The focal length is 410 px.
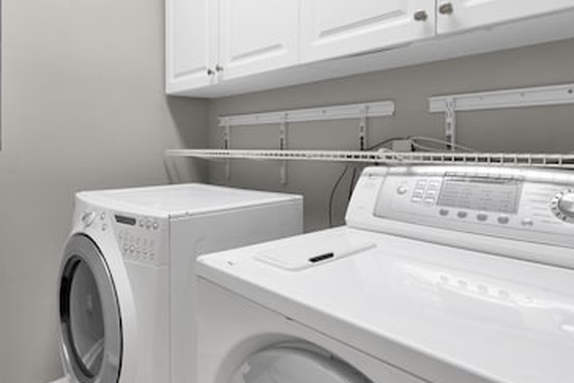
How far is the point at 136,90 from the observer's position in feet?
6.51

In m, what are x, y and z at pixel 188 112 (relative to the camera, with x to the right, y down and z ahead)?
(-0.58, -0.46, 2.26)

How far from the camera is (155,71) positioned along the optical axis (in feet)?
6.75

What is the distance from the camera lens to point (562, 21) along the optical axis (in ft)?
3.58

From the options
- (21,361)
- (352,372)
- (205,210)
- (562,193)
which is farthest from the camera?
(21,361)

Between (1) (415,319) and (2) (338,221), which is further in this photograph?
(2) (338,221)

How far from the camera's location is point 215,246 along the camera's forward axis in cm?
128

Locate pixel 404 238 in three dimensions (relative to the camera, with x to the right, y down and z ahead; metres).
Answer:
(0.29, 0.12, 1.18)

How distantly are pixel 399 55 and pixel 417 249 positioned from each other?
0.68 meters

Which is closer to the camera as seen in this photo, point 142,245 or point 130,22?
point 142,245

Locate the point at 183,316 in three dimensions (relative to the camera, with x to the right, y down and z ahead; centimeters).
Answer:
(-31, 37, 120)

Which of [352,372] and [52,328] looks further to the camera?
[52,328]

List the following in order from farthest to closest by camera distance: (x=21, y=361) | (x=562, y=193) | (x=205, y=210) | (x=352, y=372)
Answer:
(x=21, y=361), (x=205, y=210), (x=562, y=193), (x=352, y=372)

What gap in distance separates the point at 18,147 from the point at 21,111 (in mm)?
161

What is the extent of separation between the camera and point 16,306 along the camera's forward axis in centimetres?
164

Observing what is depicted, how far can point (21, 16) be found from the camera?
1532 millimetres

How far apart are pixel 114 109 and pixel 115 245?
0.96 meters

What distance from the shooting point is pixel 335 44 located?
1.34 meters

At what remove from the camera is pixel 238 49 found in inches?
64.6

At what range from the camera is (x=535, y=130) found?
4.45 ft

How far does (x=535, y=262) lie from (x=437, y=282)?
11.0 inches

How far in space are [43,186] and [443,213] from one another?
158 centimetres

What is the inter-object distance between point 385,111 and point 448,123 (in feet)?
0.76
